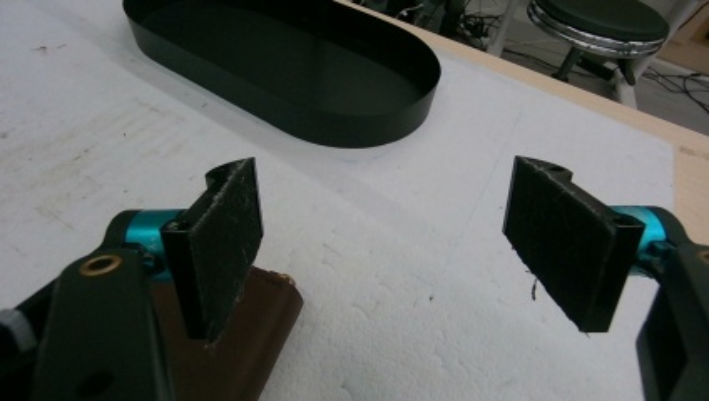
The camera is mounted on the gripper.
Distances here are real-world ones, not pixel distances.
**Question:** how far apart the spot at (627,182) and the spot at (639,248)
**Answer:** Around 245 mm, point to point.

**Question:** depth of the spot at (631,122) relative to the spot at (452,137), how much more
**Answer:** That's about 56 mm.

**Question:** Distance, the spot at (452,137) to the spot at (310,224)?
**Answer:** Roughly 139 mm in a straight line.

